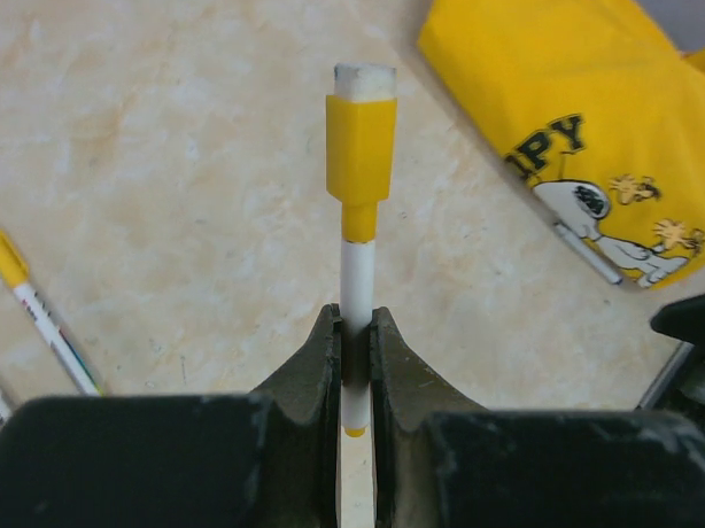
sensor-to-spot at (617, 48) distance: 41 centimeters
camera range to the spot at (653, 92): 40 centimeters
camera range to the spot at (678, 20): 51 centimeters
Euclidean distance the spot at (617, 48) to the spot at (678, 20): 19 centimeters
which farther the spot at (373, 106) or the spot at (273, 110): the spot at (273, 110)
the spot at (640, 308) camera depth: 42 centimeters
